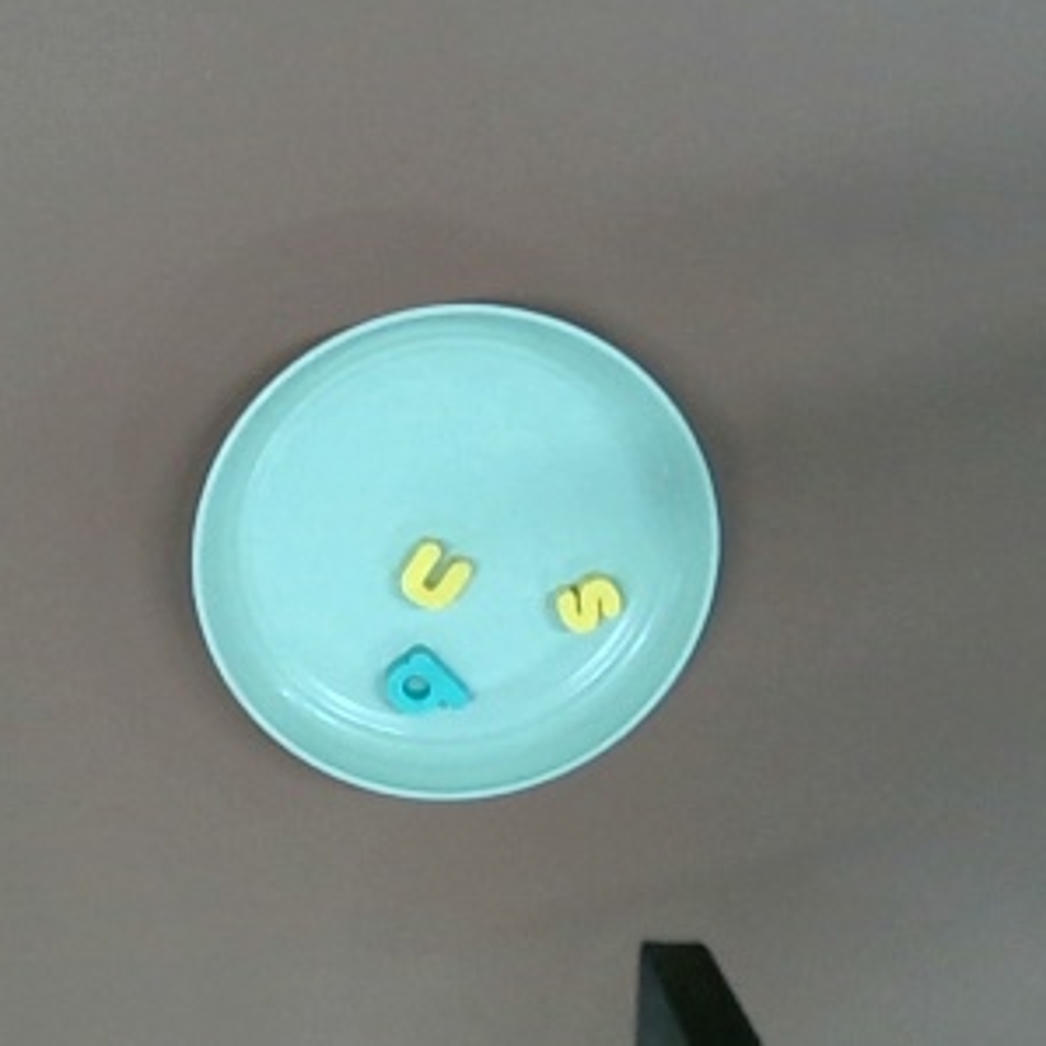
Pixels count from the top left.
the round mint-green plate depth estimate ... 20.3 inches
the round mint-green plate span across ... 7.8 inches
